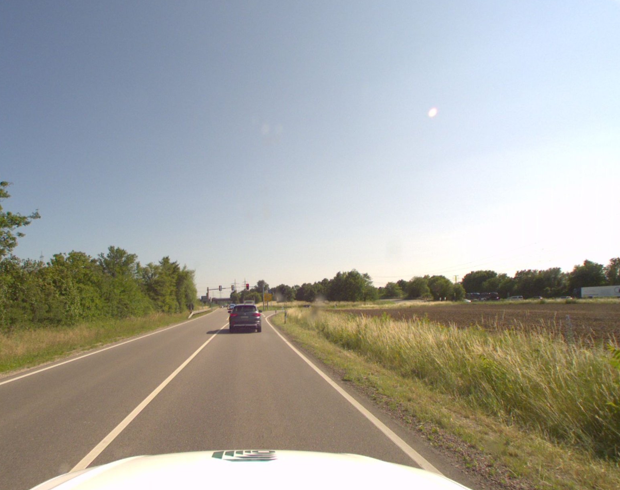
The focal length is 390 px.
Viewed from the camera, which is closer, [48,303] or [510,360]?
[510,360]

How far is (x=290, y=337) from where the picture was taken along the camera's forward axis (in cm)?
1760

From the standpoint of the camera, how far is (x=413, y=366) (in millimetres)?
9359

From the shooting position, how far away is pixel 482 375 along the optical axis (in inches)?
281

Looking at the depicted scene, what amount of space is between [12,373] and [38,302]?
29.7 feet

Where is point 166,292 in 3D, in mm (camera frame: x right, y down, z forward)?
(-17069, 5443, 43243)

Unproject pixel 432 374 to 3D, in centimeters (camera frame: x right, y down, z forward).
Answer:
(256, 280, 870)

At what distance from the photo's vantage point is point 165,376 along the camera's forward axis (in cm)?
757

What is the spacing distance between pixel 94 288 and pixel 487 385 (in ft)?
75.9

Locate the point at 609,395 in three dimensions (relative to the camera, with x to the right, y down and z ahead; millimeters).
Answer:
(3629, 1896, 5372)

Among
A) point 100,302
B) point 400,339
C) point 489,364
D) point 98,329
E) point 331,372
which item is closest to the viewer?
point 489,364

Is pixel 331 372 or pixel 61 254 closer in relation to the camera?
pixel 331 372

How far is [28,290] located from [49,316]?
63.2 inches

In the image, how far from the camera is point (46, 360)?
31.9 ft

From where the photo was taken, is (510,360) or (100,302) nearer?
(510,360)

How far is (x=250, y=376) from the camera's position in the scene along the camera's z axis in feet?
25.6

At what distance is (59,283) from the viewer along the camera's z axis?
17973 millimetres

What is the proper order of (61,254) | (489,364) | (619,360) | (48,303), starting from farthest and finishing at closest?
(61,254) > (48,303) > (489,364) > (619,360)

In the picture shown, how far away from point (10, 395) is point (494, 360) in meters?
8.58

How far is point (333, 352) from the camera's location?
39.1ft

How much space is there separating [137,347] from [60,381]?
6.60 metres

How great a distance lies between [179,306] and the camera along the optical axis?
50758 mm

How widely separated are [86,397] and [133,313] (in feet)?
75.6
